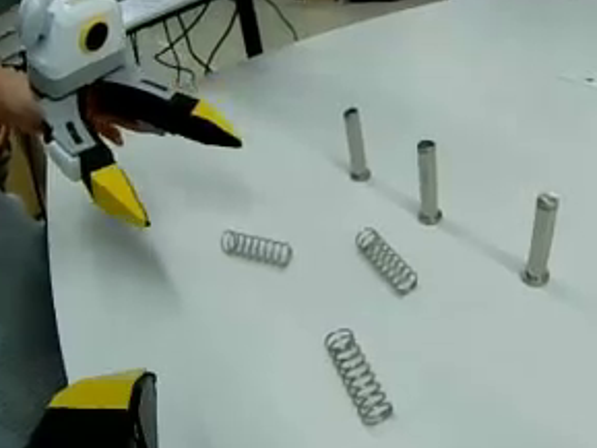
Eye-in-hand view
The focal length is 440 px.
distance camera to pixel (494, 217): 0.274 metres
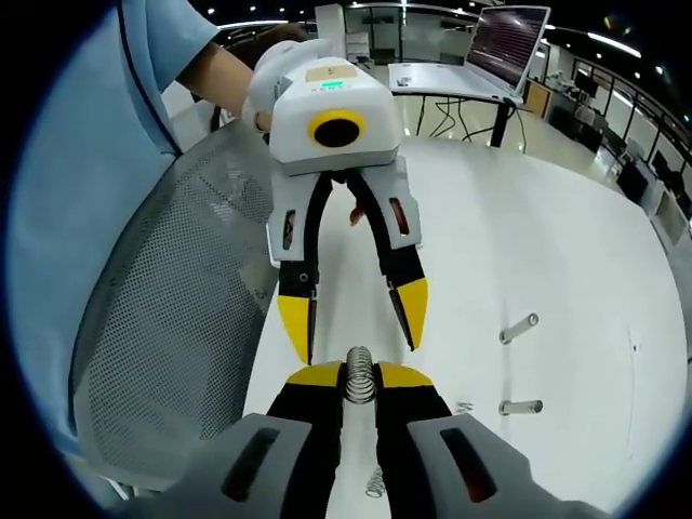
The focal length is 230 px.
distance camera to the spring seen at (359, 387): 0.100 metres
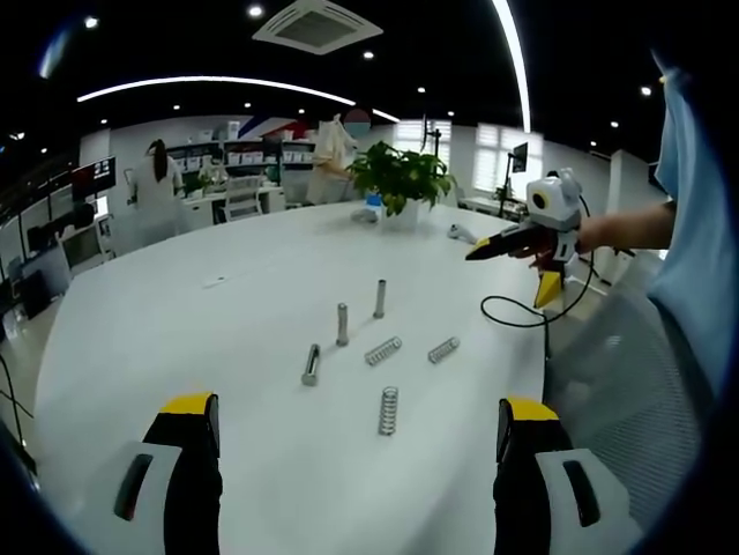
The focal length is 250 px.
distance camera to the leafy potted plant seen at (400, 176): 0.763 metres
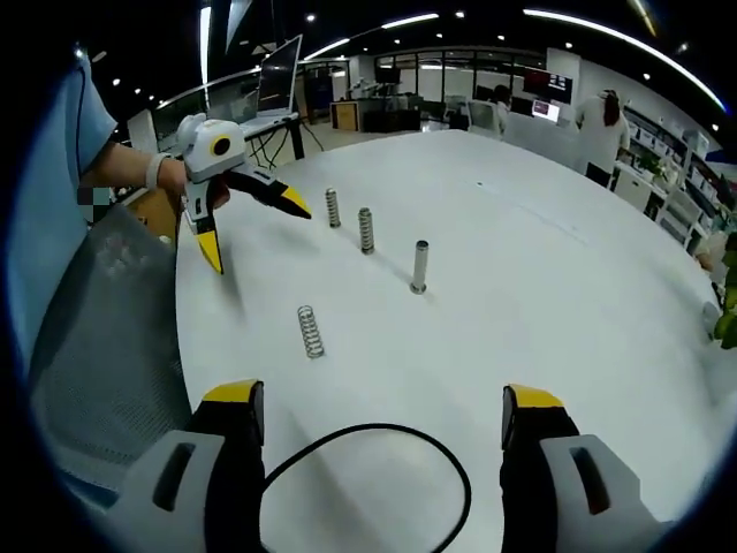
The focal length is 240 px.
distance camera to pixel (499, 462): 0.127 metres
